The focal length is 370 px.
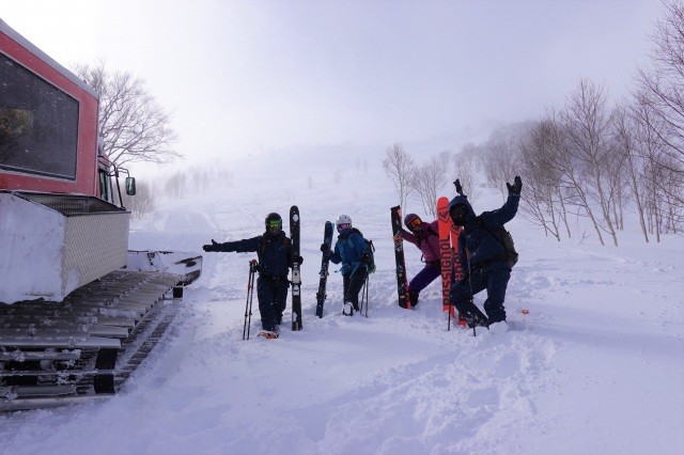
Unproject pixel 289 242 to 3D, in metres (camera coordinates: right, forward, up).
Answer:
(-0.83, 5.70, -0.24)

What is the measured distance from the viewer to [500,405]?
288 cm

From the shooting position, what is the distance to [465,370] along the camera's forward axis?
351cm

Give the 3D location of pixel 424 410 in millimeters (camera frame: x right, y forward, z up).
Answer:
(647, 2855, -1433)

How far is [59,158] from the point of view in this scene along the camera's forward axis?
4191mm

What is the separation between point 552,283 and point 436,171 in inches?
1776

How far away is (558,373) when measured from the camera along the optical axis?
333 centimetres

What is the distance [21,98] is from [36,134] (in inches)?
14.6

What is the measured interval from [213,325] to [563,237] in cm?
2667

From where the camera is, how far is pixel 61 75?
4191 millimetres

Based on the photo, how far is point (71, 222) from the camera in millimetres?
2986

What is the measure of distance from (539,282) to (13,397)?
318 inches

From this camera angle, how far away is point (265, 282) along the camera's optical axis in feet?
18.1

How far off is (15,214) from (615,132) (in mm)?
26569

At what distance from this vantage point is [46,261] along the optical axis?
2.80m

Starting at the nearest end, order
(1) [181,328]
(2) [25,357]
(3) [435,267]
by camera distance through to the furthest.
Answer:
(2) [25,357] → (1) [181,328] → (3) [435,267]

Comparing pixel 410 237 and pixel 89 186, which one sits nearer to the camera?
pixel 89 186

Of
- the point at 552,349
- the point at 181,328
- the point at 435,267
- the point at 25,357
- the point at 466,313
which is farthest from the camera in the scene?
the point at 435,267

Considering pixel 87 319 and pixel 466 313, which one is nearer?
pixel 87 319

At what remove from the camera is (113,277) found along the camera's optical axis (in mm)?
5336

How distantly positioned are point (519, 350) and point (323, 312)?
3.38 metres

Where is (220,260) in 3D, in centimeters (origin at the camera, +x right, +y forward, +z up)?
(-468, 1409, -126)

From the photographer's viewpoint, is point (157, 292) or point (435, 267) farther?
point (435, 267)
